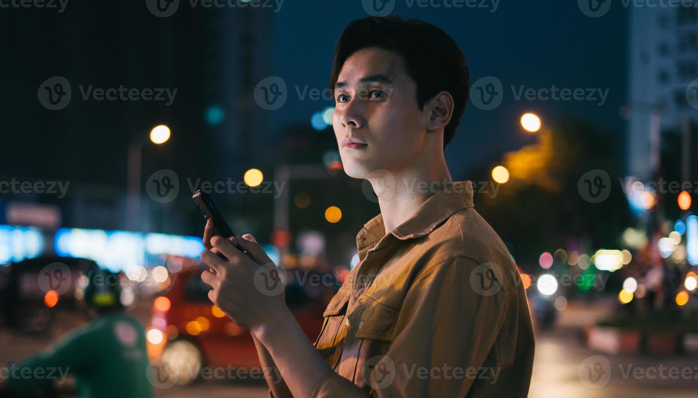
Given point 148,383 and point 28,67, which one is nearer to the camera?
point 148,383

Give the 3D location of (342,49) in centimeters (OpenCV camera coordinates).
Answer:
(-2, -39, 208)

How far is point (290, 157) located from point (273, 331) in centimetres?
6397

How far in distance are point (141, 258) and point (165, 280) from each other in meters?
5.68

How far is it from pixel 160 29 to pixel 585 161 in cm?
4960

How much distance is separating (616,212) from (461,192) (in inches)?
2459

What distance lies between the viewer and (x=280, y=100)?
16422 millimetres

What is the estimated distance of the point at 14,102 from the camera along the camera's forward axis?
151 ft

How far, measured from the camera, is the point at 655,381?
1333 cm

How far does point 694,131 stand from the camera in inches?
1393

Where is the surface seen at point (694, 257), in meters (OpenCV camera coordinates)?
(10.70, 1.80, 24.67)

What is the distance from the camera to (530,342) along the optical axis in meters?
1.80

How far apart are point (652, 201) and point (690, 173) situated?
24.0 ft

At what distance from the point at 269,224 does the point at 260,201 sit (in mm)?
3225

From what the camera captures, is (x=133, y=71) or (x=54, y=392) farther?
(x=133, y=71)

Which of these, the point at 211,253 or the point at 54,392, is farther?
the point at 54,392

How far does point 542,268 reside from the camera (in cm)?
6700

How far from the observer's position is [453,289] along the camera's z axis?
1.55 meters

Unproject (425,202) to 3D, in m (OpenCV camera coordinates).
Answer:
(0.18, 0.01, 1.87)

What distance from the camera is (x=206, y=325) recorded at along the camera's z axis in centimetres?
1307

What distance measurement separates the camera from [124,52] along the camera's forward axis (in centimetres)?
6306

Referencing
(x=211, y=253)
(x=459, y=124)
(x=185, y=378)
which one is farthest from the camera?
(x=185, y=378)

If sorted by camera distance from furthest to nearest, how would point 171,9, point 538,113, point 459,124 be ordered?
point 171,9, point 538,113, point 459,124
